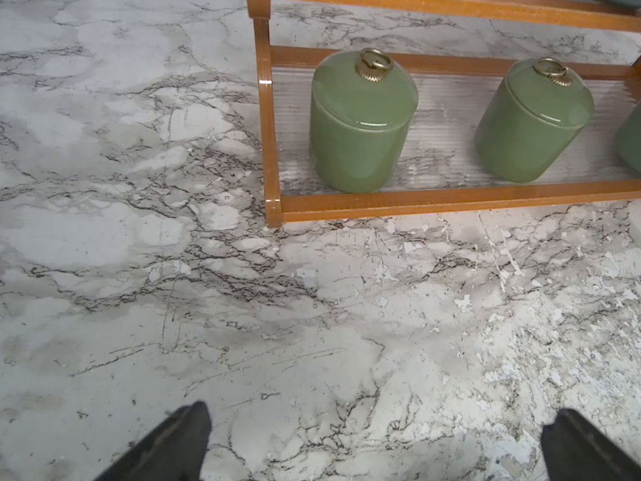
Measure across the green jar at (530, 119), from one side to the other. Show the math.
Actual size ≈ 7.1 cm
Opposite edges: (496, 92), (565, 148)
Apparent size = sqrt((565 - 496)^2 + (148 - 92)^2) = 89 px
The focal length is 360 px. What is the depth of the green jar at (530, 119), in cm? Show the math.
Depth = focal length * actual size / apparent size = 360 * 7.1 / 89 = 28.7 cm
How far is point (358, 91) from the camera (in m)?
0.23
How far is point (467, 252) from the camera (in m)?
0.31
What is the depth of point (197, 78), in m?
0.34
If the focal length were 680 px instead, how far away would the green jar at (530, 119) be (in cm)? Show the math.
Depth = focal length * actual size / apparent size = 680 * 7.1 / 89 = 54.2 cm
